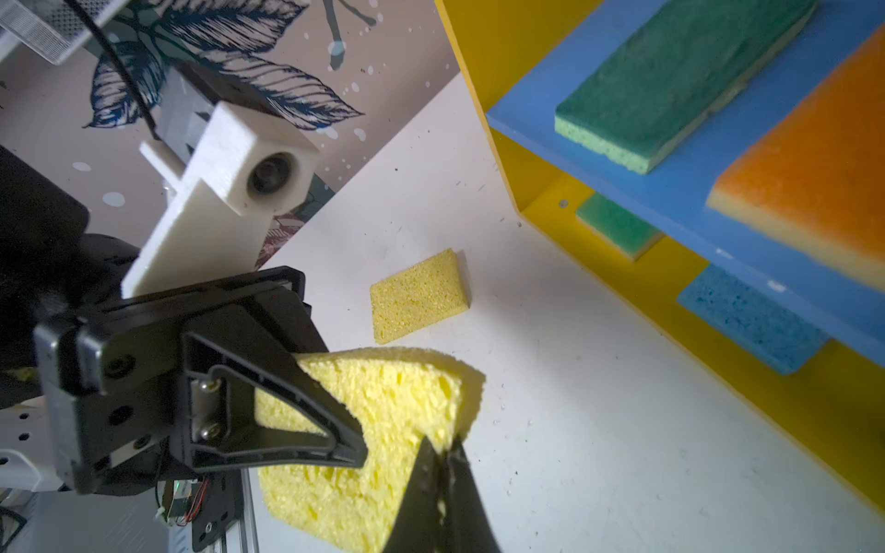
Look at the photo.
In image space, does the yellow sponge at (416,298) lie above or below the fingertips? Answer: Above.
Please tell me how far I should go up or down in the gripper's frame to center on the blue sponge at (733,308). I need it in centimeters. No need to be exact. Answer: 4 cm down.
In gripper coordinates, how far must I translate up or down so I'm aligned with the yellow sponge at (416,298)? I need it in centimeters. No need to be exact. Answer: 11 cm down.
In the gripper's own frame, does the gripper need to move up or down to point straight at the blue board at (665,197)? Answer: Up.
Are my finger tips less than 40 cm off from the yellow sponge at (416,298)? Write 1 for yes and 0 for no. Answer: 1
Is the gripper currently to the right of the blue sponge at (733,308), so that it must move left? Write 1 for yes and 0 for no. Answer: 0
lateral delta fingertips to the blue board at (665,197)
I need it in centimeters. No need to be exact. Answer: 12 cm to the right.
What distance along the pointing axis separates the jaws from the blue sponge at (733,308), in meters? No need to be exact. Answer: 0.13 m.
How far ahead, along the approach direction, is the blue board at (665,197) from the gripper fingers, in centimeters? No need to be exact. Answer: 10 cm.
